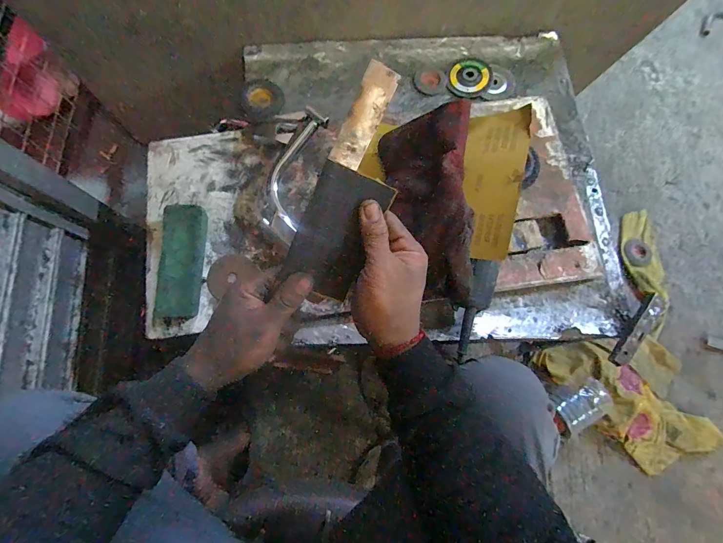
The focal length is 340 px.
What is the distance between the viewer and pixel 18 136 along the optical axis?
2.606 ft

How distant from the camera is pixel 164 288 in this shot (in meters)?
0.529

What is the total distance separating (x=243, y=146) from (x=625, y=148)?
1.153m

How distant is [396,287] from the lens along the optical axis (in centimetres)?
28.9

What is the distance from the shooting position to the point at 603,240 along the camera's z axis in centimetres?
59.7

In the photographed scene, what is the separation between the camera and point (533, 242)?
57.8 cm

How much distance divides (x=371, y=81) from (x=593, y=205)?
544 millimetres

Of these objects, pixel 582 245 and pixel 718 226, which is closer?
pixel 582 245

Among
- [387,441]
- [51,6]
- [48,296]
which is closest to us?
[387,441]

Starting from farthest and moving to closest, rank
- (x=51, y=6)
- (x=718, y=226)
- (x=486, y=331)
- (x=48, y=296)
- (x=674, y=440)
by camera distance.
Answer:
(x=718, y=226)
(x=674, y=440)
(x=51, y=6)
(x=48, y=296)
(x=486, y=331)

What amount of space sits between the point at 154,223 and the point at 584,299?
728 millimetres

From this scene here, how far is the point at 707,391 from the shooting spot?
0.876 metres

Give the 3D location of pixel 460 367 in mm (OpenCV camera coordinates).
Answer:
(135, 131, 471)

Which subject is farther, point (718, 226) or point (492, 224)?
point (718, 226)

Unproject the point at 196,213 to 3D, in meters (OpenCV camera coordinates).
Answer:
(-0.261, -0.092, 0.545)

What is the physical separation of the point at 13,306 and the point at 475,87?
0.906 m

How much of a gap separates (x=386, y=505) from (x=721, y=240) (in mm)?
1217

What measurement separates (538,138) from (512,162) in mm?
186

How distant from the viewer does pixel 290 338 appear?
1.726 feet

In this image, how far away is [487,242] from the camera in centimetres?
48.8

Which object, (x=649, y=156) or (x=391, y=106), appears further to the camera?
(x=649, y=156)

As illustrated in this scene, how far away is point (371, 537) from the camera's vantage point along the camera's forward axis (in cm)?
38.0

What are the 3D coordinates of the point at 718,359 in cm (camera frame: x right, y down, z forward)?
(92.1, 22.7, 88.7)
